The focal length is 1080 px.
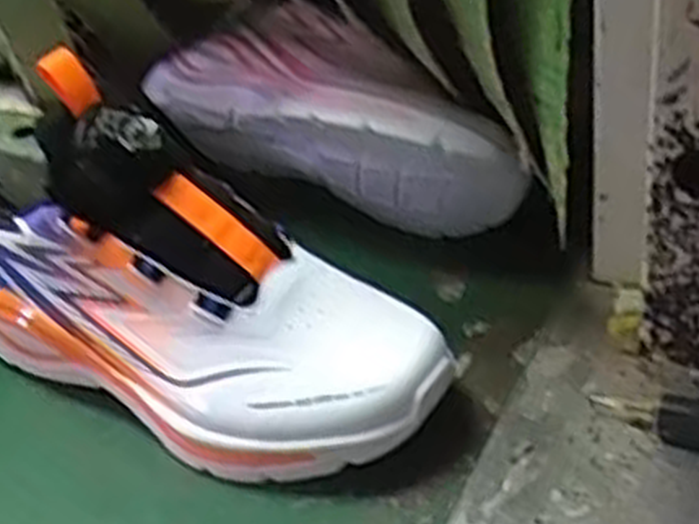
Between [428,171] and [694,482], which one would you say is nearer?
[694,482]

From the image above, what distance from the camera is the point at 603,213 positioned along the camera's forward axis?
473mm

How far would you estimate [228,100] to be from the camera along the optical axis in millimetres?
589

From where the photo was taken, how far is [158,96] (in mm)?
622

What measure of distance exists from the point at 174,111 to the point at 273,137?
7.2 centimetres

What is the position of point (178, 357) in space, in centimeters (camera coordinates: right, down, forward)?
(-7.4, 4.1, 46.9)

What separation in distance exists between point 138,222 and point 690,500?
249mm

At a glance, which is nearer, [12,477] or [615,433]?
[615,433]

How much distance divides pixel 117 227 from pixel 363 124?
0.129m

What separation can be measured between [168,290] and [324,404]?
0.084 meters

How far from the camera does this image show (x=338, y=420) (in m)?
0.445

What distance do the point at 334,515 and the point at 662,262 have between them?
17.1 cm

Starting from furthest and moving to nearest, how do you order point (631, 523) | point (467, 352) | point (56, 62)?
point (467, 352)
point (56, 62)
point (631, 523)

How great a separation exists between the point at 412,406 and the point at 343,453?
0.035 metres

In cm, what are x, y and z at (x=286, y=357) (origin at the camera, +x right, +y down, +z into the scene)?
(-2.6, 4.0, 45.8)

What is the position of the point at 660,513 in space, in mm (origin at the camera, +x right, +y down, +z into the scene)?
(116, 94, 396)

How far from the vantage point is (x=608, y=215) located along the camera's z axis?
1.549 ft

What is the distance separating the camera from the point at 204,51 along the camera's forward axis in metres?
0.613

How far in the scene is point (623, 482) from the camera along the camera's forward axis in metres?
0.409

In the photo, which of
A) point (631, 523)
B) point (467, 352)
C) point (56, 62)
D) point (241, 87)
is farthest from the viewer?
point (241, 87)

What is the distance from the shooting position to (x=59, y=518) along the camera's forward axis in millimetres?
470

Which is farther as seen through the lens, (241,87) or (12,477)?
(241,87)

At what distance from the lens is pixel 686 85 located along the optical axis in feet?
1.244
